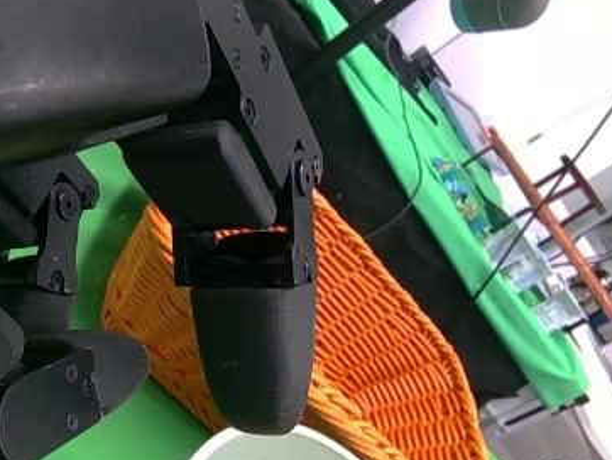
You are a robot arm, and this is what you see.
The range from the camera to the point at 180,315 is 32 centimeters.
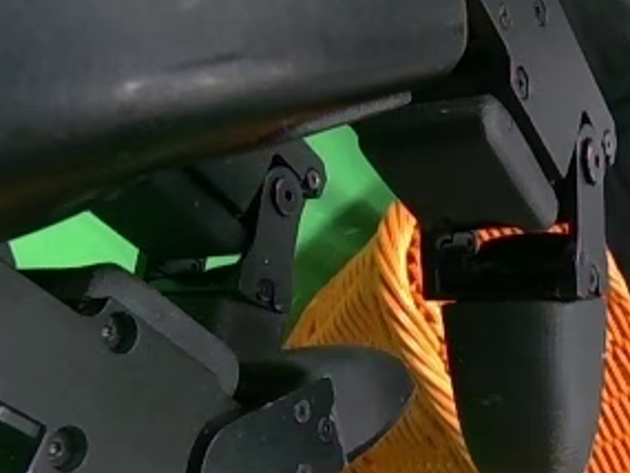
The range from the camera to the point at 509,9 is 12 centimeters.
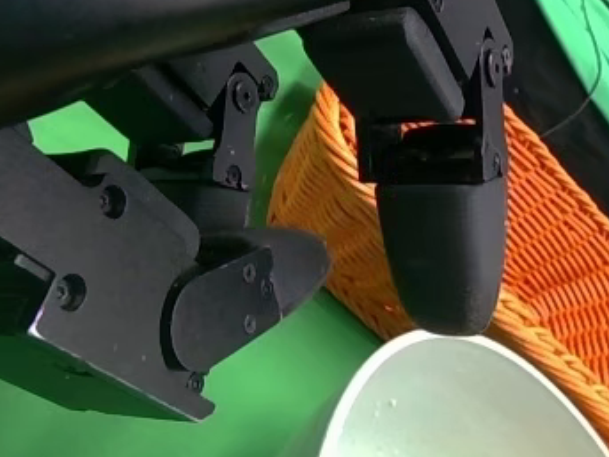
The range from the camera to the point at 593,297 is 47 centimeters.
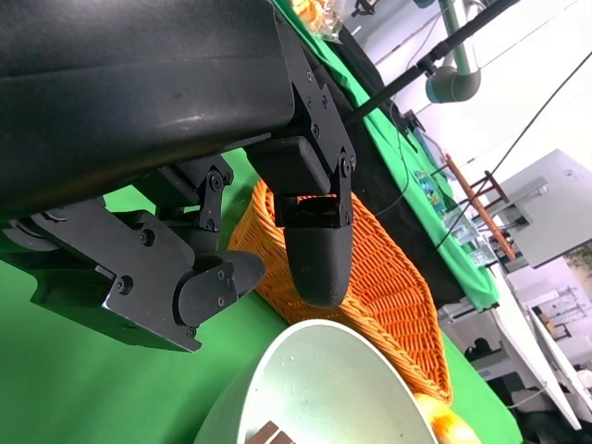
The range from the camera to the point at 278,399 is 28 centimeters.
